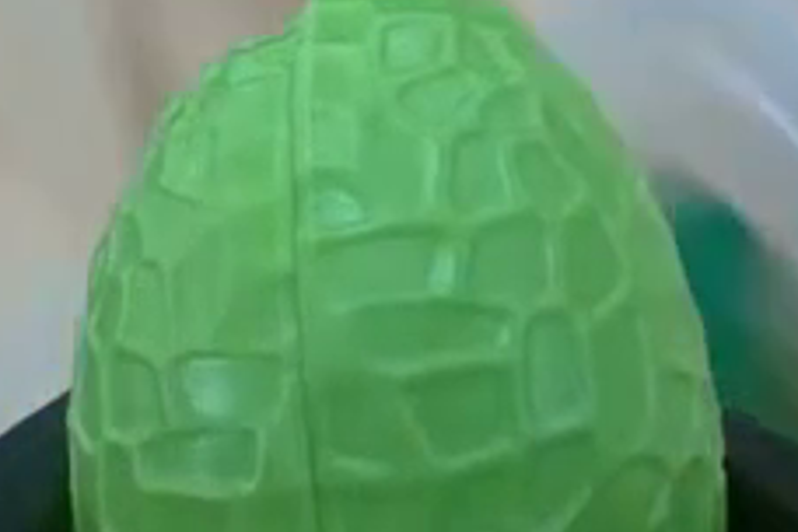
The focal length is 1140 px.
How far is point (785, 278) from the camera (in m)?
0.23
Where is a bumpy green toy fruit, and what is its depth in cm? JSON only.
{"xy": [400, 432], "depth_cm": 6.7}
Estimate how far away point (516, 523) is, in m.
0.07
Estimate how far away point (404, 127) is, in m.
0.07
